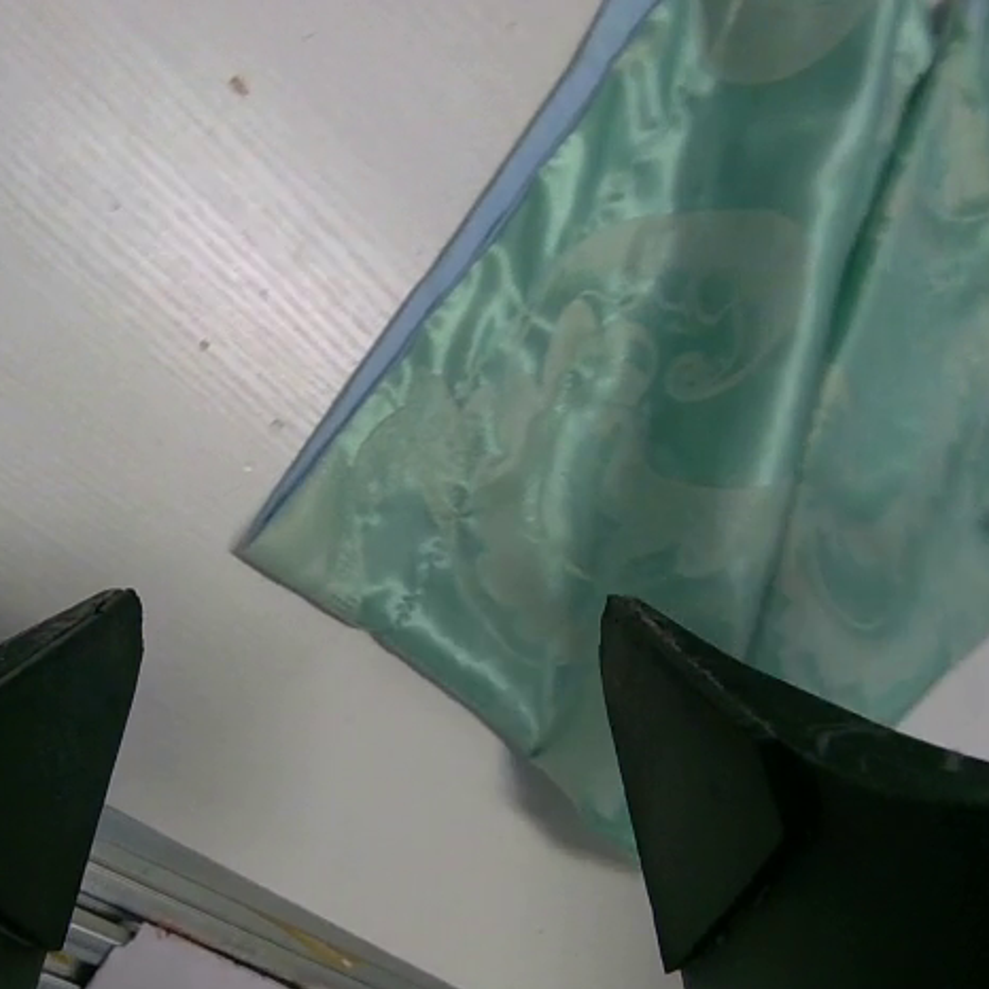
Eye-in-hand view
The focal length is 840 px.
To be level with the cloth at <712, 387>, the gripper must still advance 15 centimeters.
The side of the gripper that the cloth at <712, 387> is on is the right.
